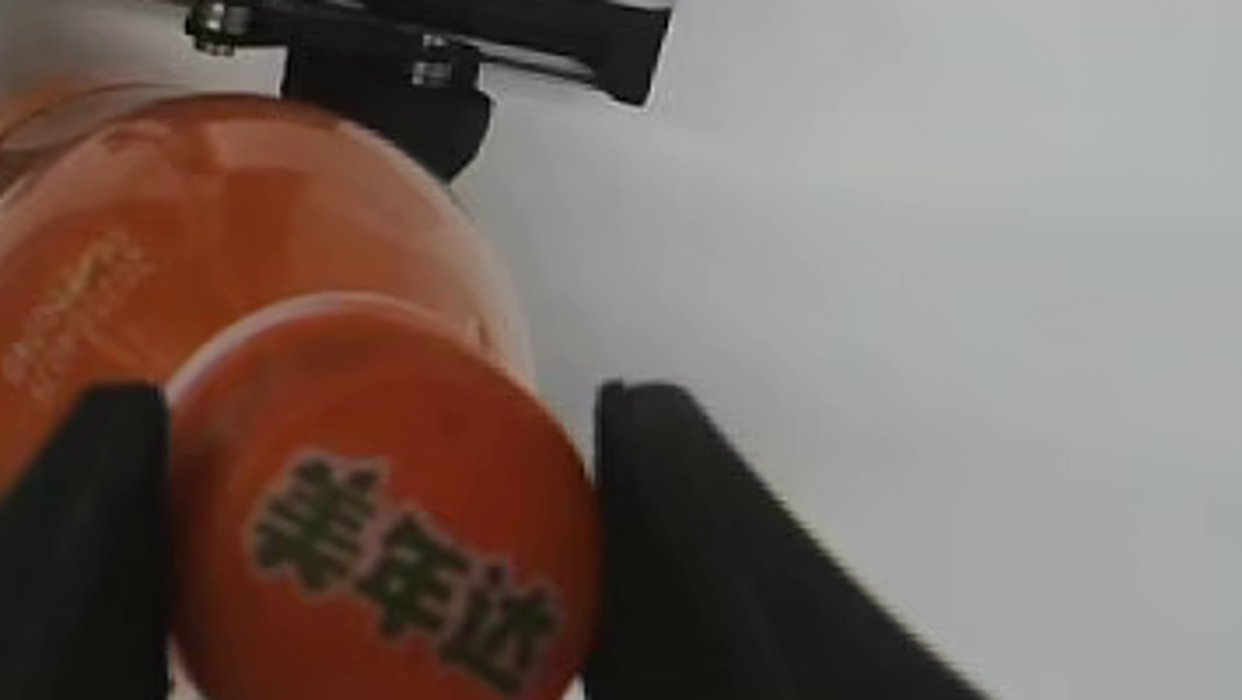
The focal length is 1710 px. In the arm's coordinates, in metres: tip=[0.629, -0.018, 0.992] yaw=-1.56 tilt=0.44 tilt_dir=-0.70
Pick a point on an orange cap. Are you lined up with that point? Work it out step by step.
Orange cap: pixel (386, 593)
Going straight down, the gripper lands at: (385, 533)
Error right in the image ≈ -0.005 m
Error up in the image ≈ 0.000 m
Image right, in the arm's axes = (cos(yaw), sin(yaw)) = (cos(-1.56), sin(-1.56)) = (0.011, -1.000)
Image up, in the arm's axes = (-sin(yaw), cos(yaw)) = (1.000, 0.011)
Move = error right × image right + error up × image up = -0.005 × (0.011, -1.000) + 0.000 × (1.000, 0.011) = (0.000, 0.005) m
Target = tip + move = (0.629, -0.018) + (0.000, 0.005) = (0.629, -0.013) m
Length of the move = √(0.000² + 0.005²) = 0.005 m
Lined up (within 0.02 m)? 0.005 < 0.02, so yes
